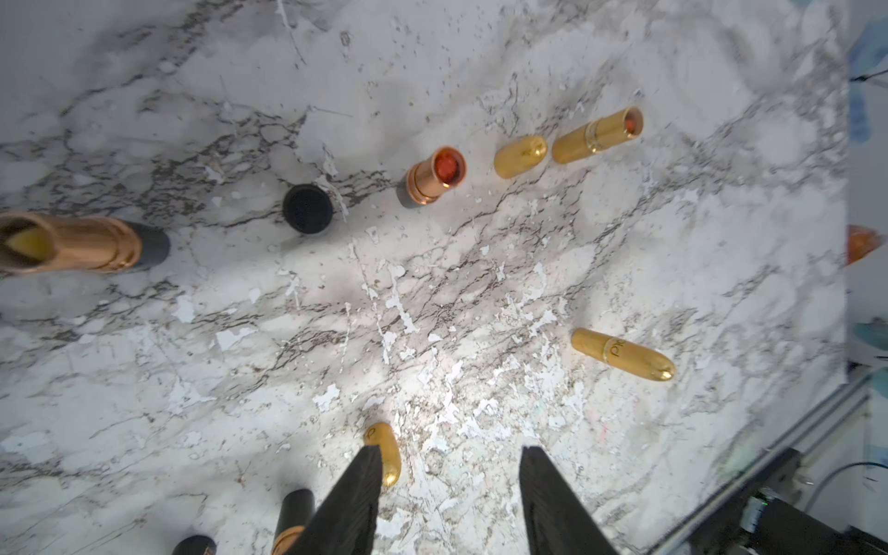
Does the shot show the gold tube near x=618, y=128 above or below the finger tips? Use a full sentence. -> In the shot, the gold tube near x=618, y=128 is above the finger tips.
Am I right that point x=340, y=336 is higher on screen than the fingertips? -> Yes.
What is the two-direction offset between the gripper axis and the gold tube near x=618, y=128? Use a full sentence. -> The planar move that aligns the end effector with the gold tube near x=618, y=128 is 9.5 centimeters right and 8.2 centimeters up.
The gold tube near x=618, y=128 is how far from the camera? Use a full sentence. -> Seen from the camera, the gold tube near x=618, y=128 lies at a depth of 17.4 centimeters.
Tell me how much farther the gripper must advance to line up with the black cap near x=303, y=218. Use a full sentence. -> Looking down the gripper's axis, the fingertips are behind the black cap near x=303, y=218 by 6.4 centimeters.
